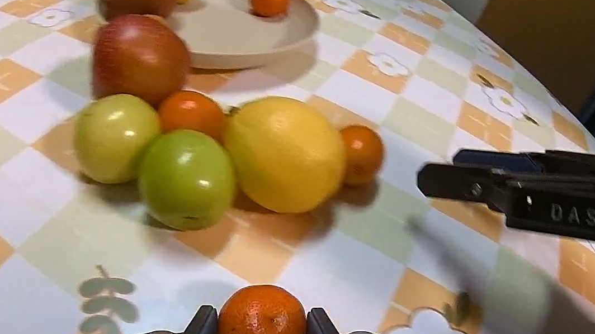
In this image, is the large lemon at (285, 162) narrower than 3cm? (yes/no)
no

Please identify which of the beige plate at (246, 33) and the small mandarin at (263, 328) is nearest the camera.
the small mandarin

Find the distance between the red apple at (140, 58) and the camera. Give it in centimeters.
20.6cm

